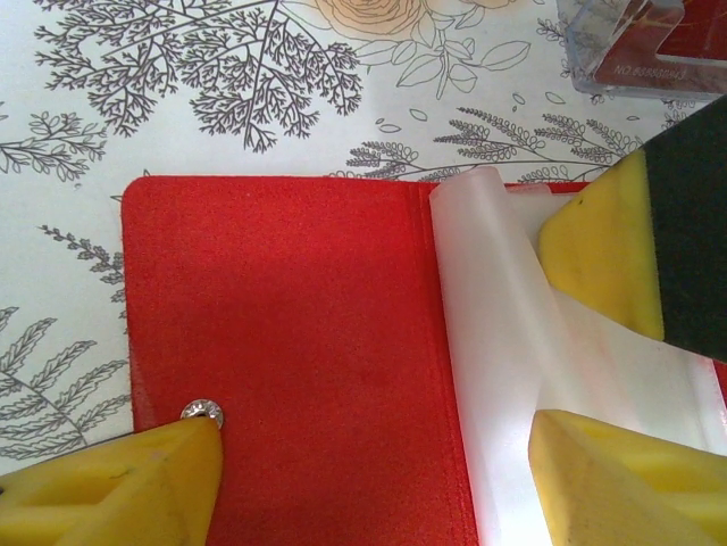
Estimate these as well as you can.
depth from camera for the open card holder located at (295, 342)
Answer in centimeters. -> 10.3 centimeters.
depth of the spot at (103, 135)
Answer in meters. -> 0.108 meters.
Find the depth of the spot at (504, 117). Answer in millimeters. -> 135 millimeters.
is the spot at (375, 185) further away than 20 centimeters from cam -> No.
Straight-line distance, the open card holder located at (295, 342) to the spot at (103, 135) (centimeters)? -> 7.0 centimeters.
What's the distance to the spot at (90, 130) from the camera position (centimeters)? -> 10.7 centimeters.
